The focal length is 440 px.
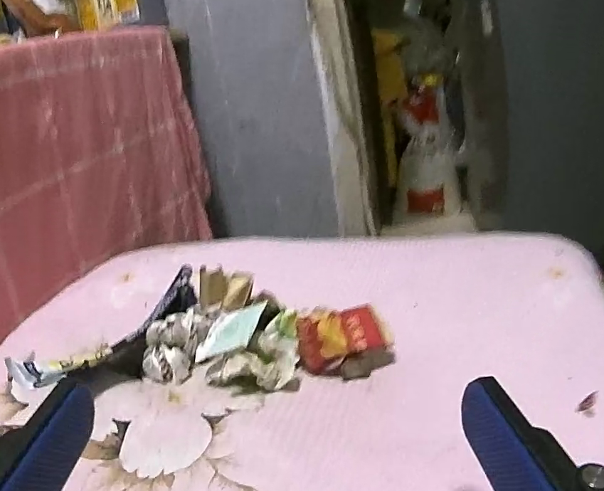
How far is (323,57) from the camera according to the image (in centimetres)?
64.4

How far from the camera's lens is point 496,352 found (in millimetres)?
215

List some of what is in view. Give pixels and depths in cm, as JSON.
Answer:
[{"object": "grey cabinet", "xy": [565, 92], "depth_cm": 87.2}, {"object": "red packet", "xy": [345, 339], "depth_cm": 22.2}]

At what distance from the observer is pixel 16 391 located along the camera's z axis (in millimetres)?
230

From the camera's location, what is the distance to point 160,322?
0.25 metres

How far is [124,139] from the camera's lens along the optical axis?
1.612 feet

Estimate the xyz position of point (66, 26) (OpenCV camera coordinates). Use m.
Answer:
(-0.369, -0.356, 0.562)

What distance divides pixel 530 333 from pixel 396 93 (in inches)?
56.85

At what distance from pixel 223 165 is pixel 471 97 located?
0.91 metres

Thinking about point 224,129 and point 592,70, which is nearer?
point 224,129

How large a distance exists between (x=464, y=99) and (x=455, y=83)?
100 mm

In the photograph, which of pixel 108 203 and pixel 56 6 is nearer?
pixel 108 203

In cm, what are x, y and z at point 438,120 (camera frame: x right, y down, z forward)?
(50.2, -45.5, 149.9)

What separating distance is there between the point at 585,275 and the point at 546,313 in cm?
6.2

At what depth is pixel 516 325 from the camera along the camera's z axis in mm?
231

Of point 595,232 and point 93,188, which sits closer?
point 93,188

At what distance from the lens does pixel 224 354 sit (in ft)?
0.72

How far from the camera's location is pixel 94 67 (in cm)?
43.2
